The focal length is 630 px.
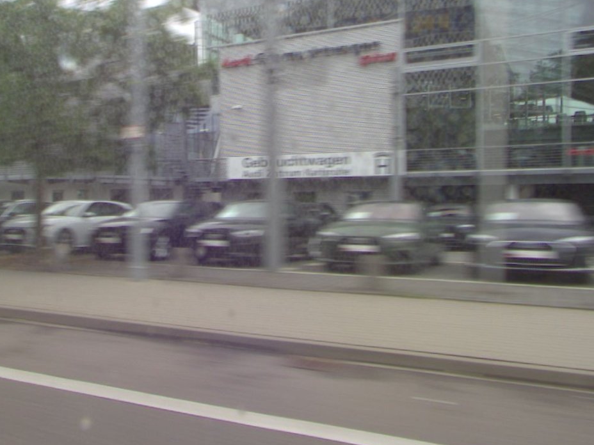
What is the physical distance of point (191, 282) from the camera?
32.0ft

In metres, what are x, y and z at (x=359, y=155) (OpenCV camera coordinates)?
(2.53, -2.74, 27.50)

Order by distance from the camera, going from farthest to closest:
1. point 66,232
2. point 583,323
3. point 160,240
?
point 66,232 → point 160,240 → point 583,323

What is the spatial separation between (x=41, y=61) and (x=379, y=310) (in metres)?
8.67

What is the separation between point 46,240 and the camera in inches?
512

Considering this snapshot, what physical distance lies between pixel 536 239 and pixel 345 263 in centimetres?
308

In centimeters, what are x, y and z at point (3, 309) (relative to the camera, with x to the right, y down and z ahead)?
(-391, 114, 794)

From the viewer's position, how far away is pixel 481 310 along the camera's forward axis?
7947 mm

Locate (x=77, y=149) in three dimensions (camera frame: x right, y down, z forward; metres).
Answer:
(-4.06, -1.31, 11.17)

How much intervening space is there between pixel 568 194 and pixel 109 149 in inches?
2084

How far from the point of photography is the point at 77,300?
8.33 metres

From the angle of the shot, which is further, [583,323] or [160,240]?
[160,240]

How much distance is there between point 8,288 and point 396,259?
6.69 m

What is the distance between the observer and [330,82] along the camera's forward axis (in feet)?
94.9

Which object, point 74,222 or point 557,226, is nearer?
point 557,226

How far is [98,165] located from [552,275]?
26.3ft

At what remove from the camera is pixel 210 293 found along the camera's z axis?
8940 millimetres

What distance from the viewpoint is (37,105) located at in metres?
10.1

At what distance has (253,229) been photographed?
42.2 ft

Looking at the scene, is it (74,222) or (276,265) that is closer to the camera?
(276,265)

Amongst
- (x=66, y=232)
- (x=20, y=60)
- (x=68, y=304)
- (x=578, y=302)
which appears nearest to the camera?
(x=68, y=304)

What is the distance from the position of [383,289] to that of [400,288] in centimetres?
76

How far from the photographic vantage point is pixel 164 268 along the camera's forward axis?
39.4 feet
